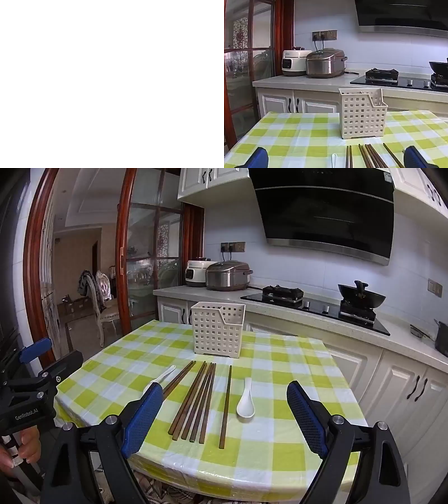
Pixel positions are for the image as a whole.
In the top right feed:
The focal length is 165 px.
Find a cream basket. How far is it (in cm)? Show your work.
Position in the image: (362, 118)
Edges: (339, 114), (387, 112)
Size in pixels = sqrt((387 - 339)**2 + (114 - 112)**2) = 48 px
True size ~ 14.9 cm
Depth = focal length * true size / size in pixels = 165 * 14.9 / 48 = 51.2 cm
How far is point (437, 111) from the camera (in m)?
0.738
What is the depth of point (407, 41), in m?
1.209
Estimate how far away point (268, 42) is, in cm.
148.5
